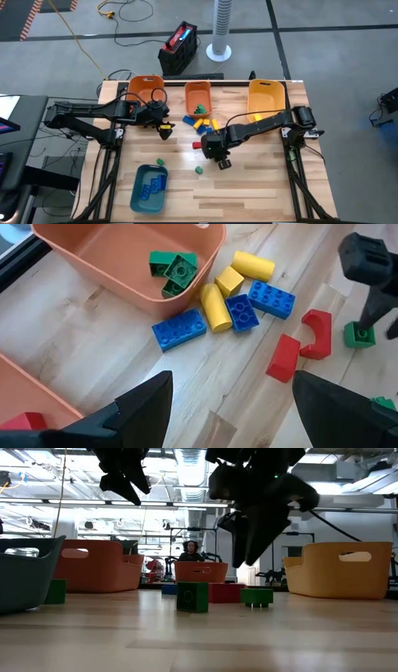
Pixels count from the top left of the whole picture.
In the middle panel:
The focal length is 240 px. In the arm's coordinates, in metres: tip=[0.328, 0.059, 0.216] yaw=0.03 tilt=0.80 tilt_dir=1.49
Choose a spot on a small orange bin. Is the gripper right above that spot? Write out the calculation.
Small orange bin: pixel (81, 250)
Going straight down, the gripper lands at: (200, 430)
Error right in the image ≈ -0.180 m
Error up in the image ≈ 0.242 m
Image right, in the arm's axes = (cos(yaw), sin(yaw)) = (cos(0.03), sin(0.03)) = (1.000, 0.030)
Image up, in the arm's axes = (-sin(yaw), cos(yaw)) = (-0.030, 1.000)
Move = error right × image right + error up × image up = -0.180 × (1.000, 0.030) + 0.242 × (-0.030, 1.000) = (-0.187, 0.237) m
Target = tip + move = (0.328, 0.059) + (-0.187, 0.237) = (0.141, 0.296) m
Distance to move = √((-0.187)² + 0.237²) = 0.302 m
Lined up (within 0.02 m)? 0.302 ≥ 0.02, so no
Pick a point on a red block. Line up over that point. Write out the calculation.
Red block: pixel (21, 421)
Going straight down, the gripper lands at: (200, 430)
Error right in the image ≈ -0.187 m
Error up in the image ≈ 0.003 m
Image right, in the arm's axes = (cos(yaw), sin(yaw)) = (cos(0.03), sin(0.03)) = (1.000, 0.030)
Image up, in the arm's axes = (-sin(yaw), cos(yaw)) = (-0.030, 1.000)
Move = error right × image right + error up × image up = -0.187 × (1.000, 0.030) + 0.003 × (-0.030, 1.000) = (-0.187, -0.003) m
Target = tip + move = (0.328, 0.059) + (-0.187, -0.003) = (0.141, 0.056) m
Distance to move = √((-0.187)² + (-0.003)²) = 0.187 m
Already lined up (within 0.02 m)? 0.187 ≥ 0.02, so no
